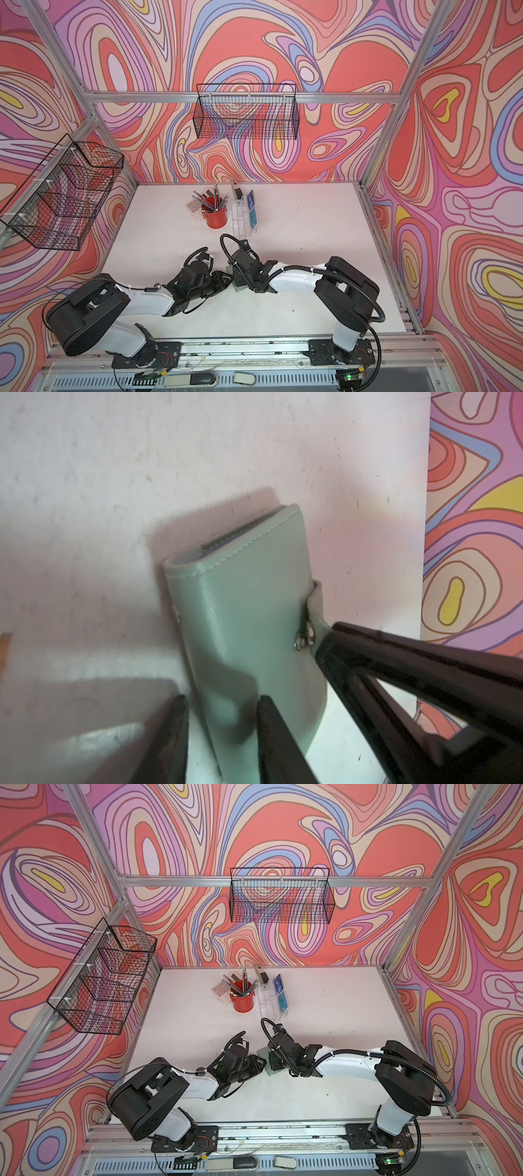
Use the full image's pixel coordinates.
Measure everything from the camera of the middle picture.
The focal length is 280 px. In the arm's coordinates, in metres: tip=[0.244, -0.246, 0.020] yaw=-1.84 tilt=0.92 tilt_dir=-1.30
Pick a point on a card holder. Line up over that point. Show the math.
Card holder: at (235, 583)
Going straight down, the gripper lands at: (219, 716)
Offset right in the image ≈ 0.001 m
Offset up in the image ≈ 0.043 m
Image right, in the arm's axes = (cos(yaw), sin(yaw)) = (cos(-1.84), sin(-1.84)) = (-0.266, -0.964)
Image up, in the arm's axes = (-sin(yaw), cos(yaw)) = (0.964, -0.266)
Move = offset right × image right + offset up × image up = 0.001 × (-0.266, -0.964) + 0.043 × (0.964, -0.266) = (0.041, -0.012) m
Target = tip + move = (0.244, -0.246) + (0.041, -0.012) = (0.285, -0.258) m
Distance to move = √(0.041² + (-0.012)²) = 0.043 m
Already lined up (within 0.02 m)? 0.043 ≥ 0.02, so no
